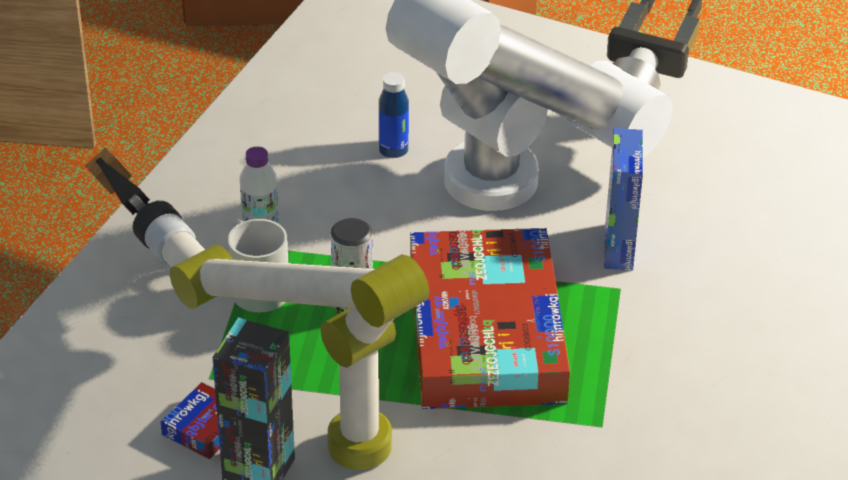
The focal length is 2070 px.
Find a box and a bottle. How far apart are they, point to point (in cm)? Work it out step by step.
Box: at (623, 198), depth ≈ 269.4 cm
Bottle: at (258, 187), depth ≈ 275.4 cm
Offset across the image ≈ 48.1 cm
Depth offset = 275.4 − 269.4 = 6.0 cm
Distance = √(offset across the image² + depth offset²) = √(48.1² + 6.0²) = 48.5 cm
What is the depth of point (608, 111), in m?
2.806
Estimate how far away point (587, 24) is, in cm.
425.8
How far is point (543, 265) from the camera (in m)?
2.696
